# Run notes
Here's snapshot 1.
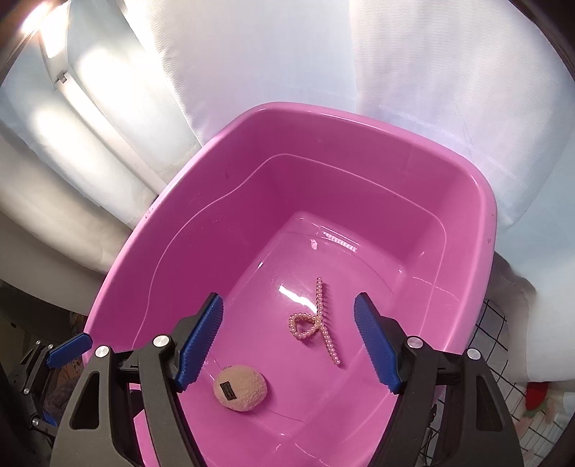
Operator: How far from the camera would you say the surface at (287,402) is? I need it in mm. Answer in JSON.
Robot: {"result_mm": 243}
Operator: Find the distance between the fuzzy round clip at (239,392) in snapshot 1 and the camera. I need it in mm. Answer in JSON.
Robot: {"result_mm": 224}
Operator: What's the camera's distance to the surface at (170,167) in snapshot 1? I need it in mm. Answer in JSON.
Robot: {"result_mm": 414}
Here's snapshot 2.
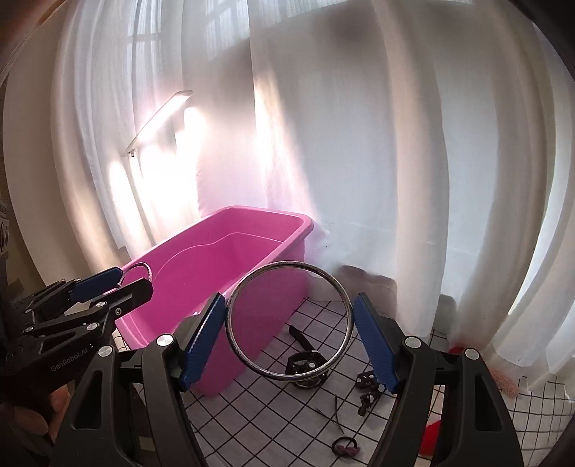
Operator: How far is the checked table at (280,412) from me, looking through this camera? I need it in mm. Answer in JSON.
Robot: {"result_mm": 271}
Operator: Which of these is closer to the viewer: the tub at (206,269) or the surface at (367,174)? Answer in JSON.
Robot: {"result": "surface at (367,174)"}
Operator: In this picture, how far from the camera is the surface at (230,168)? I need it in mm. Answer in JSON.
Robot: {"result_mm": 477}
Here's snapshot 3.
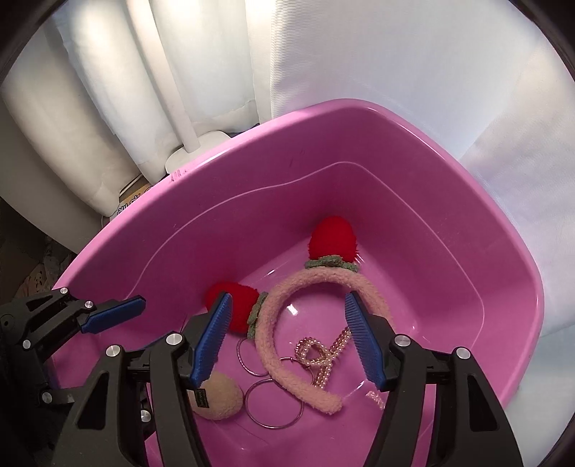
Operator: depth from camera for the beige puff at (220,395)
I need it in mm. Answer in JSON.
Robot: {"result_mm": 193}
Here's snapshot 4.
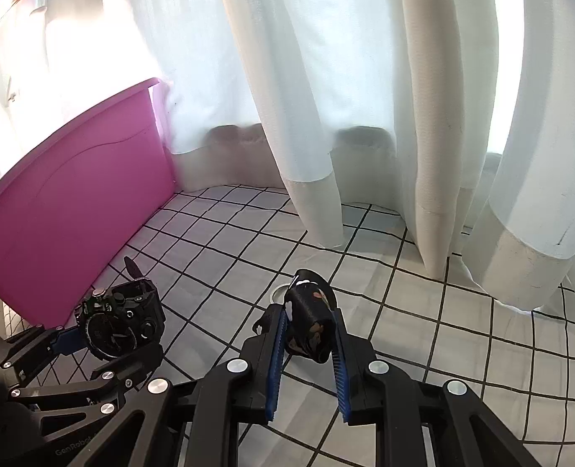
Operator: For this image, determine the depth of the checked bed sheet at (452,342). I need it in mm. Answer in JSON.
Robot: {"result_mm": 147}
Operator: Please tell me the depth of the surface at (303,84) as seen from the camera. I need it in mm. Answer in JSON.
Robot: {"result_mm": 159}
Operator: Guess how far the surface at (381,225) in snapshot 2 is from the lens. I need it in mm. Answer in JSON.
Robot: {"result_mm": 357}
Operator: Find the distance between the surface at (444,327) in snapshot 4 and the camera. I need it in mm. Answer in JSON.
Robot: {"result_mm": 158}
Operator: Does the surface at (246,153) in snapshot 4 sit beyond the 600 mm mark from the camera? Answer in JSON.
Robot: {"result": false}
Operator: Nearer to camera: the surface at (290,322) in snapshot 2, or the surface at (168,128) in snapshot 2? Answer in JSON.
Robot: {"result": "surface at (290,322) in snapshot 2"}
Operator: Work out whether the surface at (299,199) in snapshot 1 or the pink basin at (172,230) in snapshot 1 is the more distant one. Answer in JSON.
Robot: {"result": "surface at (299,199) in snapshot 1"}
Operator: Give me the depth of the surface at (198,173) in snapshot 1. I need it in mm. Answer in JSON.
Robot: {"result_mm": 195}
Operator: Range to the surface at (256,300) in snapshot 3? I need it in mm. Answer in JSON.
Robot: {"result_mm": 252}
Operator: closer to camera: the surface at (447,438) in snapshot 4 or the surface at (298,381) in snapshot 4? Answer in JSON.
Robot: {"result": "surface at (447,438) in snapshot 4"}
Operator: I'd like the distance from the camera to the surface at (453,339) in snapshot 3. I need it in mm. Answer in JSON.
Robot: {"result_mm": 162}
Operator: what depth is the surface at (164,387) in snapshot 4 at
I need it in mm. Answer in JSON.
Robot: {"result_mm": 62}
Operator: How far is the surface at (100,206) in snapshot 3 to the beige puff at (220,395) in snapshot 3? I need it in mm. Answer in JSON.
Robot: {"result_mm": 413}
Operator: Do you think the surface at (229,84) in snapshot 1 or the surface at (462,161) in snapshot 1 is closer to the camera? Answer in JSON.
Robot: {"result": "surface at (462,161) in snapshot 1"}
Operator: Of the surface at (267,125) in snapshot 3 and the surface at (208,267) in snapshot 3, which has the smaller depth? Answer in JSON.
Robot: {"result": "surface at (267,125) in snapshot 3"}
